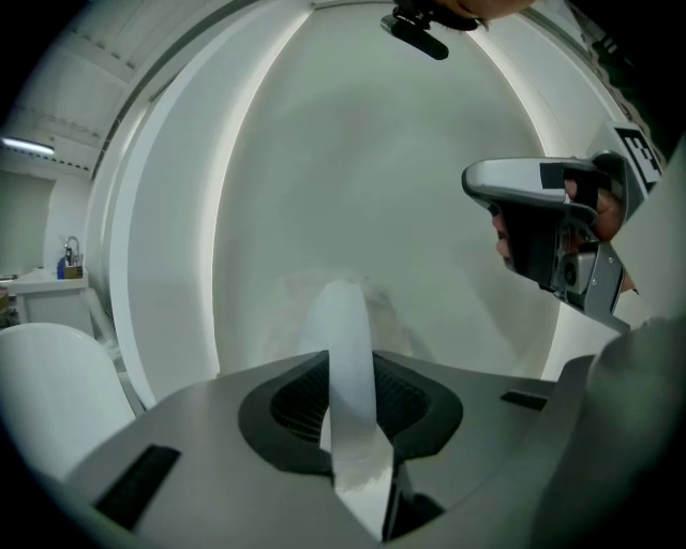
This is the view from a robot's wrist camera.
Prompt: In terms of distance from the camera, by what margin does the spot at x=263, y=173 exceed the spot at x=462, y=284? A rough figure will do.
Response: ~4cm

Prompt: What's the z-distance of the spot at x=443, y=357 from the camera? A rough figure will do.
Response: ~23cm

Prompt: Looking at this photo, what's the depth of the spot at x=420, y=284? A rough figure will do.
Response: ~23cm

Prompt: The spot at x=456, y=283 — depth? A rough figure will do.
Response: ~22cm

